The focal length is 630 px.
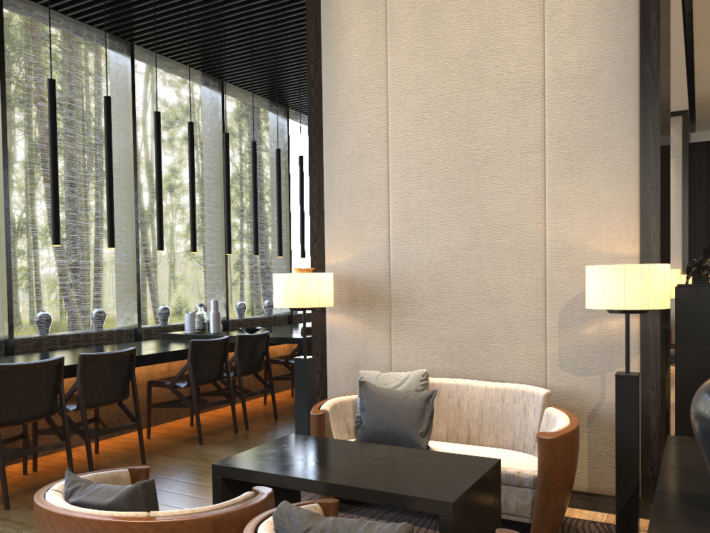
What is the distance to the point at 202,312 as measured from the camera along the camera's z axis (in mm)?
6471

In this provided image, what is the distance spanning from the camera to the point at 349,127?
4127 mm

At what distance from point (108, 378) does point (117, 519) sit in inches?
106

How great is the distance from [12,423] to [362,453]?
231 cm

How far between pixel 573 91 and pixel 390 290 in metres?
1.54

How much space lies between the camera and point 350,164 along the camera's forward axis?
4120 millimetres

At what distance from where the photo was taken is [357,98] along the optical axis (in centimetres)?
410

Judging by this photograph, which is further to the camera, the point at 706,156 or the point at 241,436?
the point at 706,156

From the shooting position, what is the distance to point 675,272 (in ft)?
14.6

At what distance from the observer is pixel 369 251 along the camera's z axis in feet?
13.3

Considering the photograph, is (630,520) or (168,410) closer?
(630,520)

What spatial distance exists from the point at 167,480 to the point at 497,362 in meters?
2.22

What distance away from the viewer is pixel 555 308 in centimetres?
348

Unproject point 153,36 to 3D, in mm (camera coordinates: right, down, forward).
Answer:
(-2162, -2457, 6909)

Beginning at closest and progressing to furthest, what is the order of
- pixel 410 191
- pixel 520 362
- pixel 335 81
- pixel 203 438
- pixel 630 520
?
pixel 630 520 < pixel 520 362 < pixel 410 191 < pixel 335 81 < pixel 203 438

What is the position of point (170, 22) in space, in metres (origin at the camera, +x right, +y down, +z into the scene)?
(-1.90, -2.51, 6.65)

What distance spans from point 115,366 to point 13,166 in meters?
2.72

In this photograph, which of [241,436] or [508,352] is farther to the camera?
[241,436]

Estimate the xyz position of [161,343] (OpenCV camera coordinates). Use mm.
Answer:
(-1878, 748, 6091)

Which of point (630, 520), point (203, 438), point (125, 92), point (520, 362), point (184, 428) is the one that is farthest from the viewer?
point (125, 92)

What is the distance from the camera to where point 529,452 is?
3247 millimetres

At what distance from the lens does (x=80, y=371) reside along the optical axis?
405cm

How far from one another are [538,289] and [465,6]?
1.70 m
